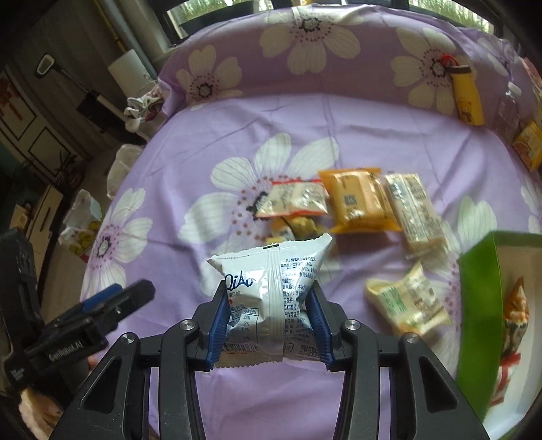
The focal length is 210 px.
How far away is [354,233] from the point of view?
227 mm

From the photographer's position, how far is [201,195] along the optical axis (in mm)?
303

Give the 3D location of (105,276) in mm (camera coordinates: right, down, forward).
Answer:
(-287, 78, 277)

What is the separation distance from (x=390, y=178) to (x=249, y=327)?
242 mm

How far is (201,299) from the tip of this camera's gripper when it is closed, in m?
0.141

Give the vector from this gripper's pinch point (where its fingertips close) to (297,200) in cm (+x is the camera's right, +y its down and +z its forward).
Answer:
(2.8, -6.8, 8.5)

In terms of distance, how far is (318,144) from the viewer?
0.976ft

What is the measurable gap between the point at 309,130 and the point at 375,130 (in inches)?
4.52

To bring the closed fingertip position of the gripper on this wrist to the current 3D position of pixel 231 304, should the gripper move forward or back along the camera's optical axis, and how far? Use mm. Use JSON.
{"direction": "back", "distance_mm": 28}

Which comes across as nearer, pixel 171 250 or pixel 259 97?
pixel 171 250

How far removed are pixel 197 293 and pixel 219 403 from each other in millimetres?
137

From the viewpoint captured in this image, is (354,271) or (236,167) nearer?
(354,271)

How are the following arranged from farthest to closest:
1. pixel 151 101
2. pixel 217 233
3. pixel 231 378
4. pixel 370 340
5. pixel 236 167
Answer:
pixel 151 101 > pixel 236 167 > pixel 217 233 > pixel 231 378 > pixel 370 340

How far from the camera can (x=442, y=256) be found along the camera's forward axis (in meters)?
0.182

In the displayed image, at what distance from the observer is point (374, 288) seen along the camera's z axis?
0.182m

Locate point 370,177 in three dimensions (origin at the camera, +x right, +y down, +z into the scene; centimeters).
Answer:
(11.9, -6.3, 22.0)

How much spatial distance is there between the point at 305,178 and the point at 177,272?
215mm

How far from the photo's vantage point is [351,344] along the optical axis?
0.226 ft

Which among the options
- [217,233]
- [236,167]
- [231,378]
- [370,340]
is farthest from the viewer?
[236,167]

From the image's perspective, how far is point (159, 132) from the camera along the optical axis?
43.6 centimetres

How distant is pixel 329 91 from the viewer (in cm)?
35.9

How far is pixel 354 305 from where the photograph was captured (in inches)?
7.59

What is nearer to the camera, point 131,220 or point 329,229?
point 329,229

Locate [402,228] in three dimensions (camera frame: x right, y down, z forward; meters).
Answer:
(0.148, -0.003, 0.198)

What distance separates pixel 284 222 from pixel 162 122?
0.535 meters

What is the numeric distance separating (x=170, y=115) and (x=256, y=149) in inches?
13.37

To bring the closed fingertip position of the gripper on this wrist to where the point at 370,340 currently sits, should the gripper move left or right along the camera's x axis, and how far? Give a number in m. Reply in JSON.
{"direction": "right", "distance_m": 0.037}
